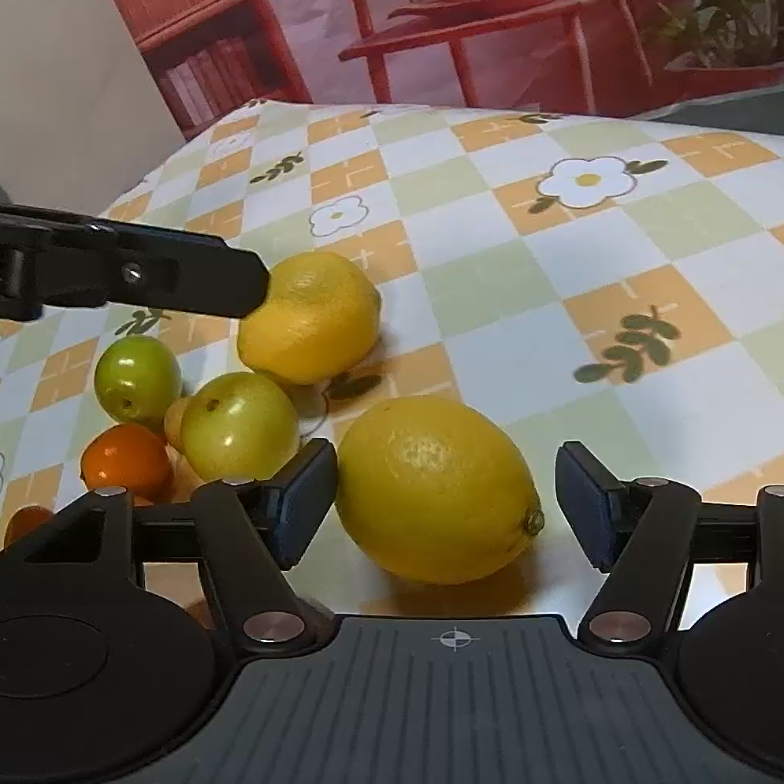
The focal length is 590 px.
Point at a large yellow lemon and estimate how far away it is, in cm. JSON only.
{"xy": [436, 492], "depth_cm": 12.7}
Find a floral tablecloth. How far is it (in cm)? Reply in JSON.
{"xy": [712, 279], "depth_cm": 24.0}
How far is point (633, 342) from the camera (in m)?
0.228
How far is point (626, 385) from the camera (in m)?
0.214
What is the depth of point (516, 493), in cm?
13.4
